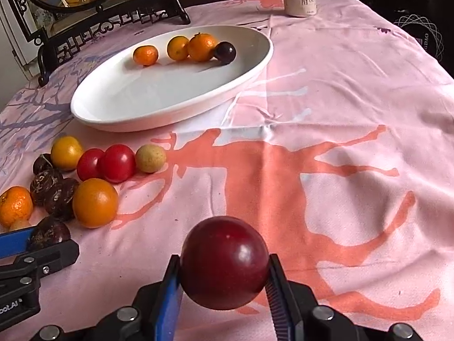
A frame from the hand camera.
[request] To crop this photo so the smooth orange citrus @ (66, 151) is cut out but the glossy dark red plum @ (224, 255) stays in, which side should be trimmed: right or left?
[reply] left
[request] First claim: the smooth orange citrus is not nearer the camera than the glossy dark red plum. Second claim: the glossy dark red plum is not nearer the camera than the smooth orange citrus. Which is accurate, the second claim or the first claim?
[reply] the first claim
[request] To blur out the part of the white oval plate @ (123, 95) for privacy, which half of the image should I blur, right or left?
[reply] left
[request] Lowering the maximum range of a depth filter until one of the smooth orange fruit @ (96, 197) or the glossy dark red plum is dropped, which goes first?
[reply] the smooth orange fruit
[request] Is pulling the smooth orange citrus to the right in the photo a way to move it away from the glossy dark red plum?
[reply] no
